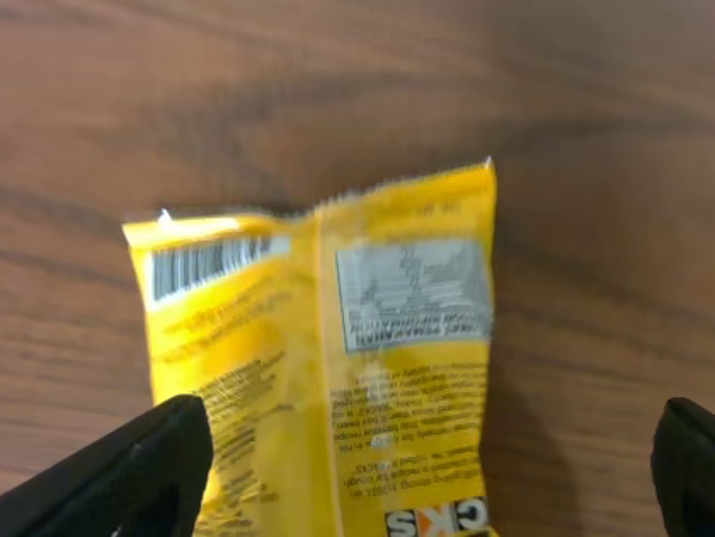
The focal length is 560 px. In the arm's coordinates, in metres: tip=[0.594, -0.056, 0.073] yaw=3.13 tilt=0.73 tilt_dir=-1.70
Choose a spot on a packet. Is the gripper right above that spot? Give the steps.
Packet: at (319, 309)
Spot straight below the gripper: (408, 415)
Gap right in the image: about -0.022 m
Gap up in the image: about 0.025 m
Image right, in the arm's axes = (cos(yaw), sin(yaw)) = (cos(3.13), sin(3.13)) = (-1.000, 0.012)
Image up, in the arm's axes = (-sin(yaw), cos(yaw)) = (-0.012, -1.000)
Move = gap right * image right + gap up * image up = -0.022 * (-1.000, 0.012) + 0.025 * (-0.012, -1.000) = (0.022, -0.025) m
Goal = tip + move = (0.594, -0.056) + (0.022, -0.025) = (0.616, -0.081) m
Distance to move = sqrt(0.022^2 + (-0.025)^2) = 0.033 m
Lined up (within 0.02 m)? 0.033 >= 0.02, so no
